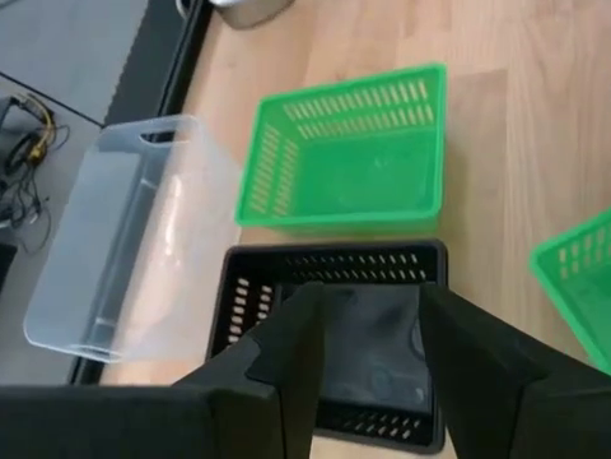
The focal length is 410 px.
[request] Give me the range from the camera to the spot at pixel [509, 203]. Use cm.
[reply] 26.9
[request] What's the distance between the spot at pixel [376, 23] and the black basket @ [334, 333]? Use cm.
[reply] 28.9
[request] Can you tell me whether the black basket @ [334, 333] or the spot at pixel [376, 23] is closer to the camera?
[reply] black basket @ [334, 333]
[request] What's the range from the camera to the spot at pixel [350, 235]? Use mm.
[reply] 310
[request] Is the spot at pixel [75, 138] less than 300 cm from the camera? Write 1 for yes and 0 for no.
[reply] 1
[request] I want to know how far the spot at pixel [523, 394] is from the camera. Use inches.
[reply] 2.2
